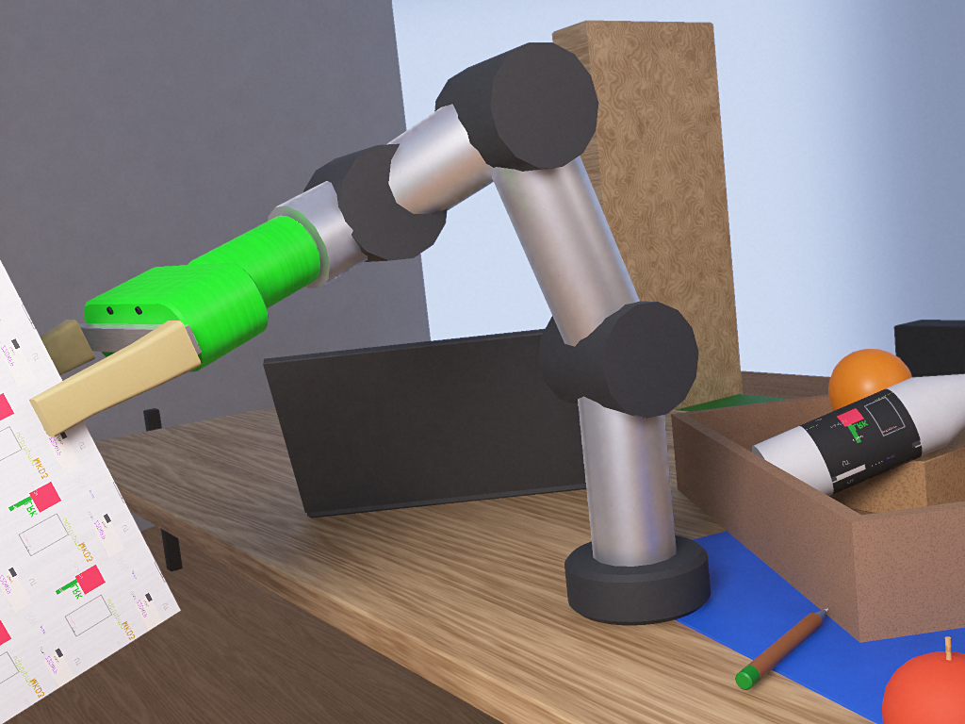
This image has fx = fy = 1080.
Q: I want to know how far the spot at column 362, row 86 is from the camera. Use inches.
A: It's 229.0 in away.
Q: Need the closer of the laptop seen at column 424, row 424 and the pen seen at column 779, row 649 to the camera.
A: That would be the pen.
Q: distance camera the spot at column 437, row 503
Use inches.
A: About 43.1 in from the camera.
Q: Which one is farther, camera-wise: the spot at column 428, row 404 or the spot at column 598, row 510?
A: Probably the spot at column 428, row 404.
Q: Depth estimate for the spot at column 343, row 661, please. Use inches.
A: Roughly 111.5 in.
Q: Guess how far the spot at column 458, row 405 is from the lens. Use inches.
A: It's about 40.0 in away.
Q: Estimate the distance from the camera to the spot at column 300, row 402. Use inches.
A: The spot at column 300, row 402 sits about 39.5 in away.
